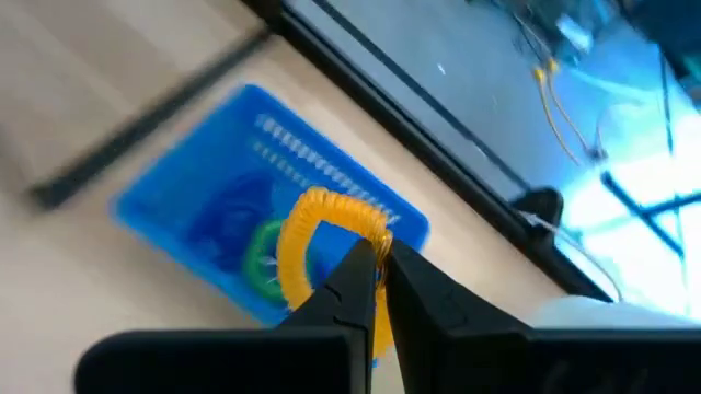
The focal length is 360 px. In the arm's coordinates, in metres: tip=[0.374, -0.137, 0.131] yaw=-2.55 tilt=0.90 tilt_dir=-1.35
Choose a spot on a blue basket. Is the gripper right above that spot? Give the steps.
Blue basket: at (227, 182)
Spot straight below the gripper: (269, 314)
Offset right in the picture ~ -0.040 m
Offset up in the picture ~ 0.084 m
Picture right, in the arm's axes = (cos(yaw), sin(yaw)) = (cos(-2.55), sin(-2.55)) = (-0.830, -0.558)
Picture up, in the arm's axes = (-sin(yaw), cos(yaw)) = (0.558, -0.830)
Move = offset right * picture right + offset up * picture up = -0.040 * (-0.830, -0.558) + 0.084 * (0.558, -0.830) = (0.080, -0.047) m
New position = tip + move = (0.374, -0.137) + (0.080, -0.047) = (0.454, -0.184) m
Distance to move = sqrt(0.080**2 + (-0.047)**2) = 0.093 m
Lined up (within 0.02 m)? 0.093 >= 0.02, so no
